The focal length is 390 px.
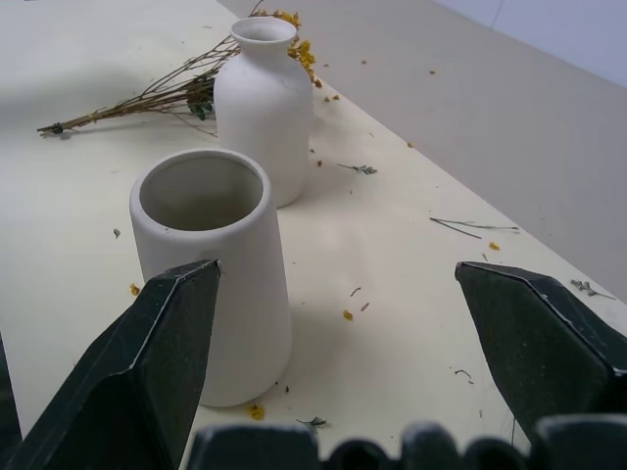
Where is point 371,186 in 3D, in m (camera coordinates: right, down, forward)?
(0.059, -0.047, 0.372)

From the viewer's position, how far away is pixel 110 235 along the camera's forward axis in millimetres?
300

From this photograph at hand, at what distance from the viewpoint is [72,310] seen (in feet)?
0.83

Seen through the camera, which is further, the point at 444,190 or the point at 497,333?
the point at 444,190

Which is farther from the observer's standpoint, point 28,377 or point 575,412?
point 28,377

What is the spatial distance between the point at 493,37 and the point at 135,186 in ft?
2.55

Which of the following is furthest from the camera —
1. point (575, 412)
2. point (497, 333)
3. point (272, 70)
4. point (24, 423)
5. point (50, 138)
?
point (50, 138)

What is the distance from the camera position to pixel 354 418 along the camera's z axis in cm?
22.3

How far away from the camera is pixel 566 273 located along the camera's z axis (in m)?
0.32

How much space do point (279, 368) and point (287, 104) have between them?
0.18 meters

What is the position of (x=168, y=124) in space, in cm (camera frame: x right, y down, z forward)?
(-14.9, -11.7, 40.8)

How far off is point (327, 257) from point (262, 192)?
149mm

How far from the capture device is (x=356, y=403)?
0.23 meters

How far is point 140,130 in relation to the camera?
39.7 cm

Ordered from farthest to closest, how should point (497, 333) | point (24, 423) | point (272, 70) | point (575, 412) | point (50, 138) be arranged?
1. point (50, 138)
2. point (272, 70)
3. point (24, 423)
4. point (497, 333)
5. point (575, 412)

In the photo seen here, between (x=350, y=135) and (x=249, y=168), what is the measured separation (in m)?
0.27

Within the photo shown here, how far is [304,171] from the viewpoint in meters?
0.34

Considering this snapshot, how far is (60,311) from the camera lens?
9.88 inches

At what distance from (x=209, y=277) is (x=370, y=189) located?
29.1 cm

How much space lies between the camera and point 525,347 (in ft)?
0.25

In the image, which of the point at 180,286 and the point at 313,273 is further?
the point at 313,273

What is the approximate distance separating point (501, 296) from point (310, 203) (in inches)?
10.61

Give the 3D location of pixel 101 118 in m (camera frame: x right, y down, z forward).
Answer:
(-0.219, -0.122, 0.403)
